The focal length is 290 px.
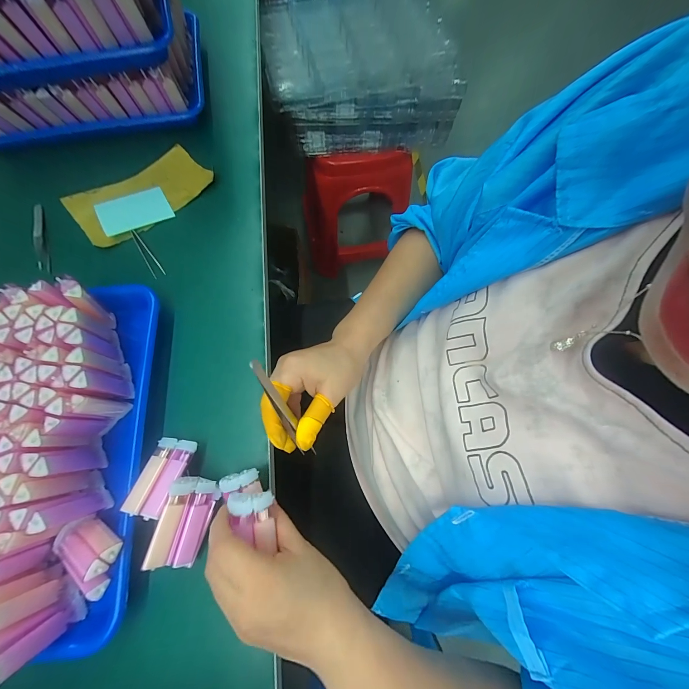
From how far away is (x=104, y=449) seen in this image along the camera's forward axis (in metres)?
0.30

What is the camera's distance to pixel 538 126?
0.21m

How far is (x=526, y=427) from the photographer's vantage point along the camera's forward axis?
19.0 centimetres

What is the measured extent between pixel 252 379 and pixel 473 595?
281 millimetres

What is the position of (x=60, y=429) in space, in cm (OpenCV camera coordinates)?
(-24.5, 7.3, 25.2)

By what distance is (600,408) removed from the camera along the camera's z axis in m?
0.16

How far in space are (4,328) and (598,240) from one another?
467 millimetres

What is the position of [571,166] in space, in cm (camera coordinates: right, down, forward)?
(13.1, -10.2, 16.8)

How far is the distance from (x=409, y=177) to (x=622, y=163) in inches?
31.32

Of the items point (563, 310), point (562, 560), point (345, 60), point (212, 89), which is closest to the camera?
point (562, 560)

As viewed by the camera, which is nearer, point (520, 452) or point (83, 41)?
point (520, 452)

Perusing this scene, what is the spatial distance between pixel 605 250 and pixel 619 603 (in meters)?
0.17

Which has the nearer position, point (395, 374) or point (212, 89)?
point (395, 374)

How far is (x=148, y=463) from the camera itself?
0.909 feet

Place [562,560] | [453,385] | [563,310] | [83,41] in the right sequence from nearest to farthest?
1. [562,560]
2. [563,310]
3. [453,385]
4. [83,41]

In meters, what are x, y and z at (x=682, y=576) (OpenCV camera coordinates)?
(0.127, 0.087, 0.110)

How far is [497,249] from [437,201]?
0.397ft

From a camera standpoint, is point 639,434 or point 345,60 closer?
point 639,434

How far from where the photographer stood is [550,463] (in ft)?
0.56

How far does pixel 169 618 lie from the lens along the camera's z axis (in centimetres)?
28.0

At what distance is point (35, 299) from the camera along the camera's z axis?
0.912 ft

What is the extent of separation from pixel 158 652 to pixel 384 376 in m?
0.34

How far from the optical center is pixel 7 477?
0.23 m
